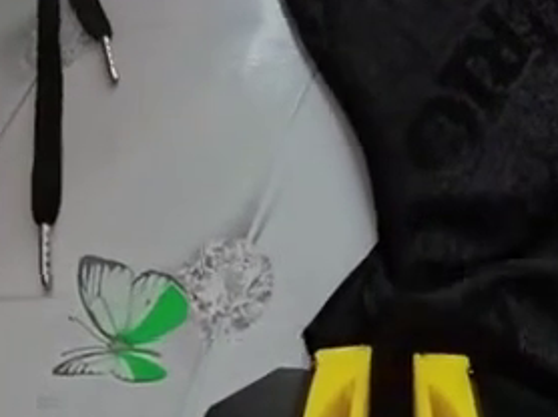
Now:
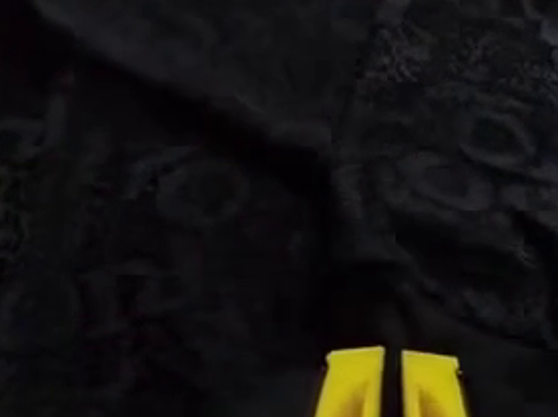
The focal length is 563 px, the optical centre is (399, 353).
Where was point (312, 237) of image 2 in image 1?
out of view
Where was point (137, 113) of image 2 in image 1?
out of view
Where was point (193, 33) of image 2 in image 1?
out of view
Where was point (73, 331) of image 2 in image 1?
out of view
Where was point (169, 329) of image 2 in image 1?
out of view
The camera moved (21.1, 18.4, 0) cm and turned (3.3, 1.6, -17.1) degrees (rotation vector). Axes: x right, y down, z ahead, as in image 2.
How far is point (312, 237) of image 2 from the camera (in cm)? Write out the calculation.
Same point in image 1: out of view, so can't triangulate
Estimated depth ≈ 19.3 cm
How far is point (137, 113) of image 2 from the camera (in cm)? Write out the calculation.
Same point in image 1: out of view, so can't triangulate
Estimated depth ≈ 18.6 cm
